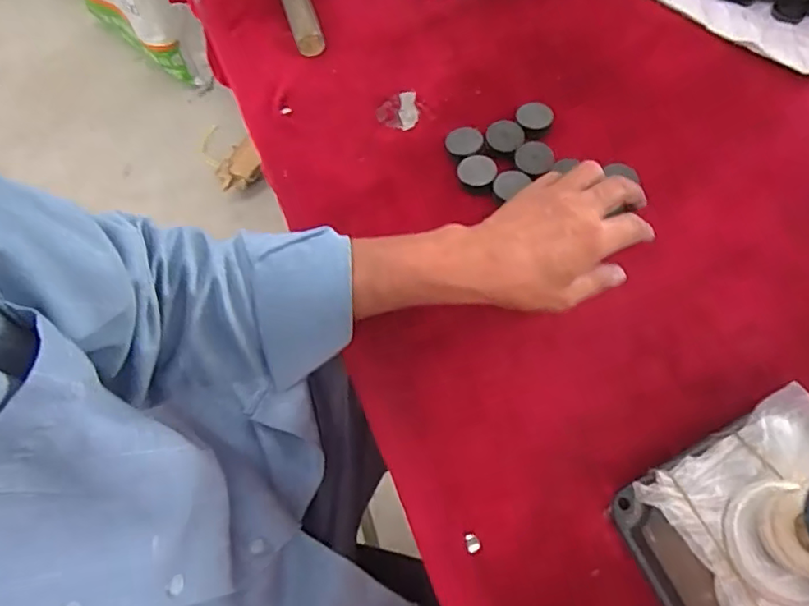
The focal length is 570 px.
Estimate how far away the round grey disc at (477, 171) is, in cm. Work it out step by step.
Edge pixels: (456, 171), (497, 171)
Physical span ≈ 3.6 cm
Span in the image = 497 - 456 = 41 px
Depth = focal length * physical span / span in the image = 570 * 3.6 / 41 = 50.0 cm
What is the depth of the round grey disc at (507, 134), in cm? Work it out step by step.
Edge pixels: (485, 136), (525, 136)
Physical span ≈ 3.5 cm
Span in the image = 525 - 485 = 40 px
Depth = focal length * physical span / span in the image = 570 * 3.5 / 40 = 49.9 cm
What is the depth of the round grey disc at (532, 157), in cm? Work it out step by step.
Edge pixels: (513, 159), (555, 159)
Physical span ≈ 3.6 cm
Span in the image = 555 - 513 = 42 px
Depth = focal length * physical span / span in the image = 570 * 3.6 / 42 = 48.9 cm
